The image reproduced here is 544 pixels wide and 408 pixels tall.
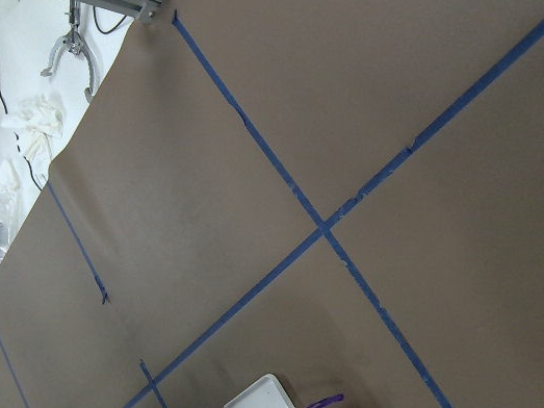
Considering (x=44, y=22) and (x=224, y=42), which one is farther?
(x=44, y=22)

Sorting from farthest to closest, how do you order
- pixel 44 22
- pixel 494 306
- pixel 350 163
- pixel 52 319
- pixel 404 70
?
pixel 44 22, pixel 52 319, pixel 350 163, pixel 404 70, pixel 494 306

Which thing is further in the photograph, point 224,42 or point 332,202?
point 224,42

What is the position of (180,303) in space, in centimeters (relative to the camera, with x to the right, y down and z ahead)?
(-13.0, 14.1, 68.6)

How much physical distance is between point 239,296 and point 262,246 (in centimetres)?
7.9

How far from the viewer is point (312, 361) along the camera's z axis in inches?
21.84

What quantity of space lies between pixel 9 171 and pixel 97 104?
52.3 cm

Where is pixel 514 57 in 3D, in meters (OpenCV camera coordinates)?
(0.205, -0.124, 0.402)

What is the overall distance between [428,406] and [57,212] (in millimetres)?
683

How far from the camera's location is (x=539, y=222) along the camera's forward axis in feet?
1.310

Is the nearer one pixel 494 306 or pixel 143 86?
pixel 494 306

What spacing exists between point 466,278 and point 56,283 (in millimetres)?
724

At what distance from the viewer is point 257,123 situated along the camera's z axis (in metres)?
0.574

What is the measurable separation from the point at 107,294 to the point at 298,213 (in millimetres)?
405

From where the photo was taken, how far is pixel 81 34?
94.5 cm

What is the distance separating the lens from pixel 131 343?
76.5 cm

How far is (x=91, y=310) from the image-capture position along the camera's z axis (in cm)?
82.5

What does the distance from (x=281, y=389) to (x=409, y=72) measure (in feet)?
1.289

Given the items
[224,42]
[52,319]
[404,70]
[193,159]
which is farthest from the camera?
[52,319]

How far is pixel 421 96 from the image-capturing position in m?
0.453

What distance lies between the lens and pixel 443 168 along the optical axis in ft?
1.461

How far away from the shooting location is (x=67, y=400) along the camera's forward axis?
2.954 feet

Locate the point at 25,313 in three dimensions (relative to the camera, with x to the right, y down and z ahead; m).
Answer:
(-0.485, 0.217, 0.966)
